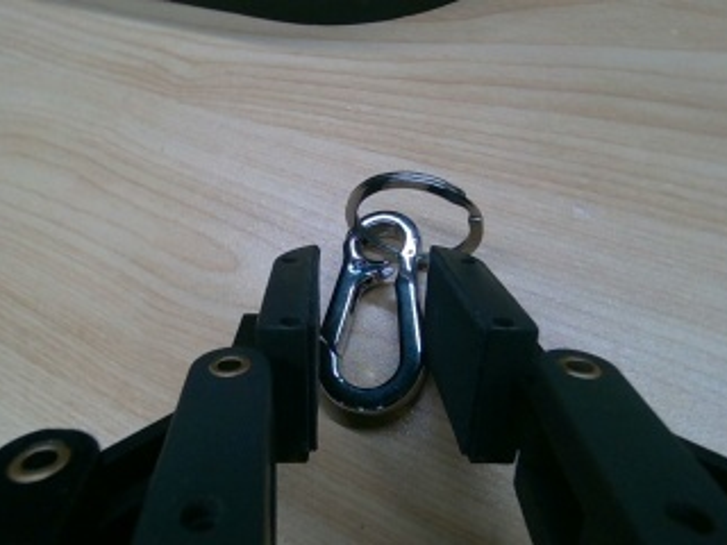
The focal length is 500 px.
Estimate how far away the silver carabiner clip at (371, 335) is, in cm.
10.2
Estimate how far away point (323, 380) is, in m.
0.09
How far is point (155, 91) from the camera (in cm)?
16.7
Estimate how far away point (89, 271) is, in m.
0.13
